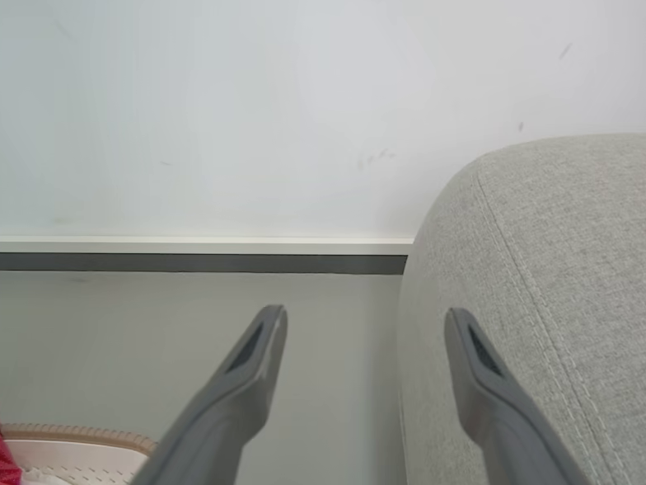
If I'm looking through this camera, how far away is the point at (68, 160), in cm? 60.8cm.
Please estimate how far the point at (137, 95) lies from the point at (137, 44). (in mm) 59mm.
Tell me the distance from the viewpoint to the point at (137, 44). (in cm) 51.2cm.
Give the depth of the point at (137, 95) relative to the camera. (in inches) 21.5in.
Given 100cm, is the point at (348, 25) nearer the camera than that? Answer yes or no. Yes.
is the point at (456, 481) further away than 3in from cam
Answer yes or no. Yes.
